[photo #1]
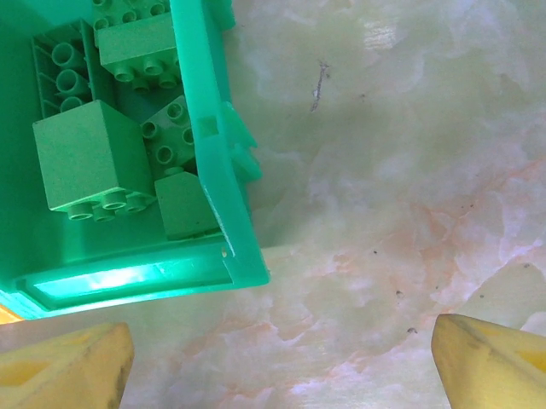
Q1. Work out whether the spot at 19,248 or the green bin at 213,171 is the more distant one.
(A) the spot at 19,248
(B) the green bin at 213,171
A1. A

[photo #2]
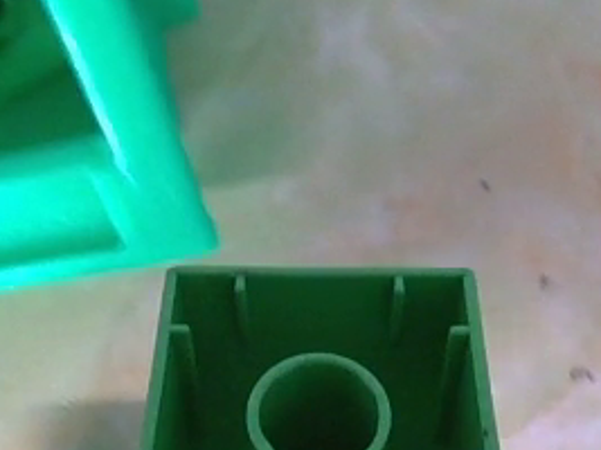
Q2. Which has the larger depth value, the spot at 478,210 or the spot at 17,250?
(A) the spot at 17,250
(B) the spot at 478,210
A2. B

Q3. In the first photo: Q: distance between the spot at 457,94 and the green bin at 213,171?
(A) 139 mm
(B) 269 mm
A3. A

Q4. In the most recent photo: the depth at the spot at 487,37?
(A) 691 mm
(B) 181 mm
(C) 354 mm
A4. B

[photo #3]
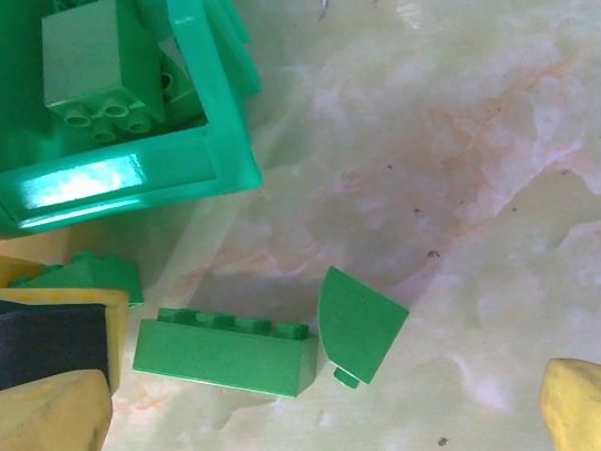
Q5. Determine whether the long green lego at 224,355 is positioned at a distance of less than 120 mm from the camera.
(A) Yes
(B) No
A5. B

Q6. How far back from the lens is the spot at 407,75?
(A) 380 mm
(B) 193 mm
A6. B

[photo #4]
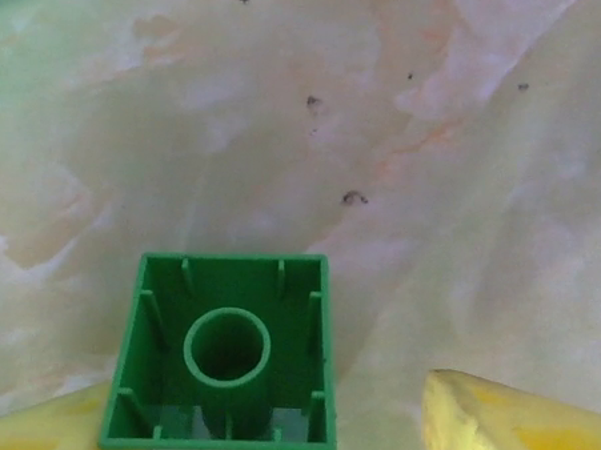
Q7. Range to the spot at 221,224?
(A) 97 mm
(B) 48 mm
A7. A

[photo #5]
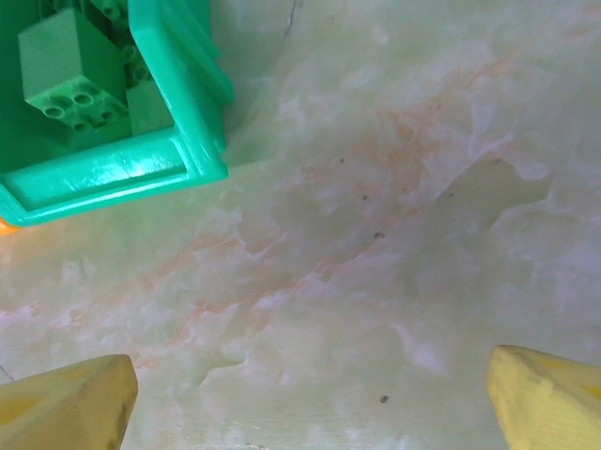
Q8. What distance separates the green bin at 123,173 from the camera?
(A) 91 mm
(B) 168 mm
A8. B

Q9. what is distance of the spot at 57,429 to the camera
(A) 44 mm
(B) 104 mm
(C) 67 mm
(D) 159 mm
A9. C

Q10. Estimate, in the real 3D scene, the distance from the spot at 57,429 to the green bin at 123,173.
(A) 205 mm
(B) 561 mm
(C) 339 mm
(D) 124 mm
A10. D

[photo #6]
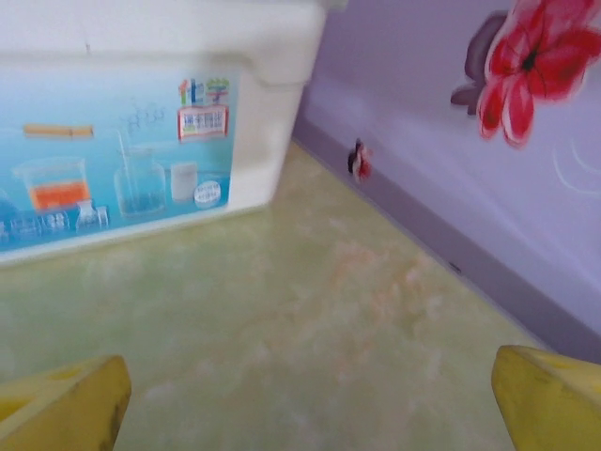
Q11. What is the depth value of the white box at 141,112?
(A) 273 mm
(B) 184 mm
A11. B

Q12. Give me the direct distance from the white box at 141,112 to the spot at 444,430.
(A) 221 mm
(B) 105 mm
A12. A

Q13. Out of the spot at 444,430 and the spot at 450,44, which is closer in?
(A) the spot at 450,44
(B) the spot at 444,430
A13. B

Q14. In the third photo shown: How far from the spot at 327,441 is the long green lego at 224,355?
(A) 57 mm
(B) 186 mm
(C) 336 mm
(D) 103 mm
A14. A

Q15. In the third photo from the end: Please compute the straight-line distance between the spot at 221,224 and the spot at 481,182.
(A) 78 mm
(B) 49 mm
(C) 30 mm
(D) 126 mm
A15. B

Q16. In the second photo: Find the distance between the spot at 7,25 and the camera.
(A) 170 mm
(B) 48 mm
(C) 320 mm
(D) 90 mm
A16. A

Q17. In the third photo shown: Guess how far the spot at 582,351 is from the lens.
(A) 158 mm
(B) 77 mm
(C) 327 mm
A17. A

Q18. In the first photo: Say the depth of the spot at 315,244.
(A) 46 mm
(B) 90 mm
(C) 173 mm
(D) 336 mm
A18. C

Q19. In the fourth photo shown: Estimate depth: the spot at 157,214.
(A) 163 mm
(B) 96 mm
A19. B

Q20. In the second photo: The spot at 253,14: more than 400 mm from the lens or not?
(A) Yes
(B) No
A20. B

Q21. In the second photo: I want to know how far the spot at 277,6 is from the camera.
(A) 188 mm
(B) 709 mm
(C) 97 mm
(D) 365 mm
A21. A

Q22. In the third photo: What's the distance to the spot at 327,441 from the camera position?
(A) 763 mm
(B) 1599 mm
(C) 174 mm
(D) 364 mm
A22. C

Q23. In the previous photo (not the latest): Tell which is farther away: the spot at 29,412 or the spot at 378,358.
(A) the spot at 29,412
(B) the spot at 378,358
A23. B

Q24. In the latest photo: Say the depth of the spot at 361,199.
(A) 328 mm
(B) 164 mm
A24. A

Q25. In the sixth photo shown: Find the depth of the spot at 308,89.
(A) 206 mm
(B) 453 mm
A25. B

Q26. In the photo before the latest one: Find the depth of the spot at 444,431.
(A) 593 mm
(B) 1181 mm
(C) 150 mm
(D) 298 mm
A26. C

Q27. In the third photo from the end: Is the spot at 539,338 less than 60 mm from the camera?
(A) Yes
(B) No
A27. B

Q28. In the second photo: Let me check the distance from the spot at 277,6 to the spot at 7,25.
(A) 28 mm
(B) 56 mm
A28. B

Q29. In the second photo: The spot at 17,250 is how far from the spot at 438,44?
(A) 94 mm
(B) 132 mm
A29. A

